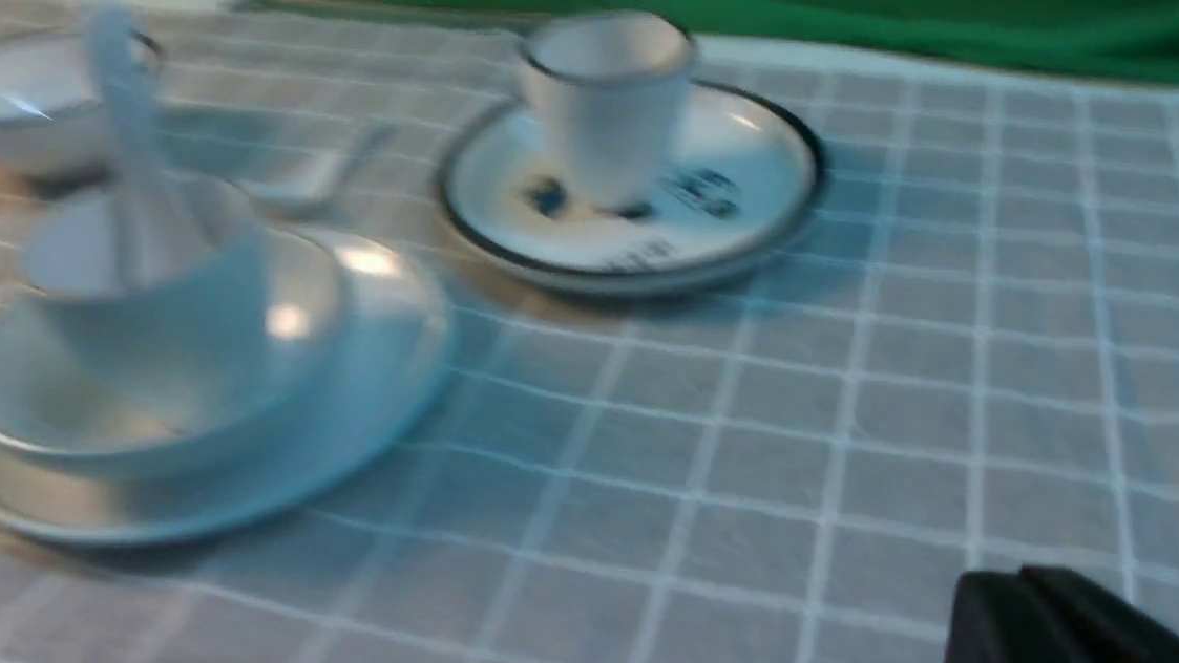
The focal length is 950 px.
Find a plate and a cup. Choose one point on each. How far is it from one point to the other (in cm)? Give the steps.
Plate: at (66, 510), depth ≈ 31.7 cm
Cup: at (622, 90), depth ≈ 40.4 cm
Difference across the image ≈ 24.6 cm
Depth difference = 40.4 − 31.7 = 8.7 cm
Distance = √(difference across the image² + depth difference²) = √(24.6² + 8.7²) = 26.1 cm
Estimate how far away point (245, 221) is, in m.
0.313
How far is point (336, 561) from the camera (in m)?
0.317
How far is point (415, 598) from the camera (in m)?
0.306
